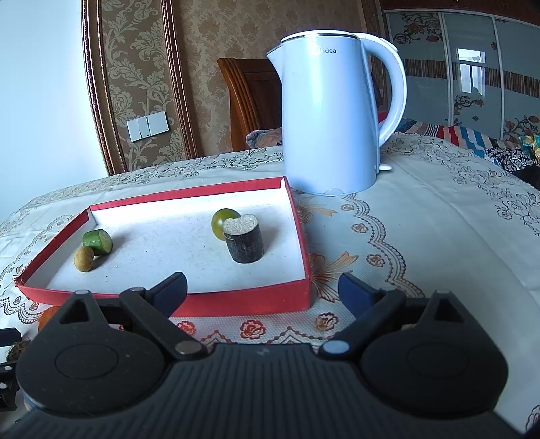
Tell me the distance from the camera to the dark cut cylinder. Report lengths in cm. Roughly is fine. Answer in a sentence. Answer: It's 22 cm away.
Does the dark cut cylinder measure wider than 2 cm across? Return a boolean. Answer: true
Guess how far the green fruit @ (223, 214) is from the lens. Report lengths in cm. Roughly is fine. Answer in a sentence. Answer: That's 25 cm.
